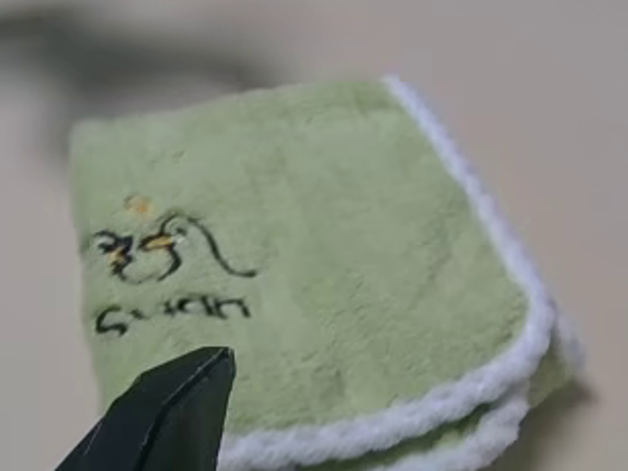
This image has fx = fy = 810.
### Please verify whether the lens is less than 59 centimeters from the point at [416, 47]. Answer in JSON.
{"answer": true}

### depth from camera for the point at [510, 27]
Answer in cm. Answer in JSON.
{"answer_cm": 40.3}

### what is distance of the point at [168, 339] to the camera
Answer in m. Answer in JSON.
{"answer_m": 0.205}

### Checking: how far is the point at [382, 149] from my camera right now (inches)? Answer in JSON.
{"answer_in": 10.6}

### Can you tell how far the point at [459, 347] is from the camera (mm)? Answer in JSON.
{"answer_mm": 206}

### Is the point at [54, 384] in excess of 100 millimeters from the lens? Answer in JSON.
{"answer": true}

